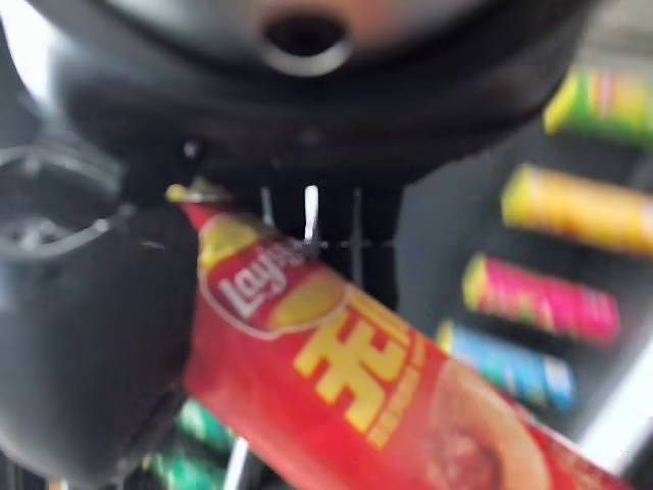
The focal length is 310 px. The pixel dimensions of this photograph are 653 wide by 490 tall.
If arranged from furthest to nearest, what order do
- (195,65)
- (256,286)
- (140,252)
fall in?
(256,286), (140,252), (195,65)

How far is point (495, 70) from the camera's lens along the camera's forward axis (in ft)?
0.161

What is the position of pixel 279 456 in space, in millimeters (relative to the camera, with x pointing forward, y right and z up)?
(84, -13, -55)

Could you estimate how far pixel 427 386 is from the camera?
3.48 inches

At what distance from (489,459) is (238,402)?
68 millimetres

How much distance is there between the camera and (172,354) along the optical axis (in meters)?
0.083

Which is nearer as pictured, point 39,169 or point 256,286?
point 39,169

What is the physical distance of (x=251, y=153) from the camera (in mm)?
64

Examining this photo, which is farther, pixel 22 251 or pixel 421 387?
pixel 421 387

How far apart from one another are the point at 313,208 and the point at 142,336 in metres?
0.069

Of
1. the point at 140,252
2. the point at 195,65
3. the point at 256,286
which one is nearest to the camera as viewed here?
the point at 195,65

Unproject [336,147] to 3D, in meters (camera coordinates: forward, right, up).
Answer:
(0.061, 0.002, 0.021)

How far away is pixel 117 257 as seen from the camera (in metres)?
0.065

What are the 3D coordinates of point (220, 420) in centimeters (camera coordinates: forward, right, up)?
(9.1, -3.1, -4.8)

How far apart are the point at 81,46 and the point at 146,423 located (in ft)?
0.287

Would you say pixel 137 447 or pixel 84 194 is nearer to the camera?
pixel 84 194

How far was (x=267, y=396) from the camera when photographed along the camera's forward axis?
8.2 centimetres

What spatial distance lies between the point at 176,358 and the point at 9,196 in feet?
0.169

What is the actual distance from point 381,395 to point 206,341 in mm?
51

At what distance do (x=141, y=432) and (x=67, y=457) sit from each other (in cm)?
1.7

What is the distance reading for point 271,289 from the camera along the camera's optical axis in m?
0.094

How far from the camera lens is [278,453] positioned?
0.274 feet

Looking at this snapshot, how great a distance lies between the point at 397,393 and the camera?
3.36 inches
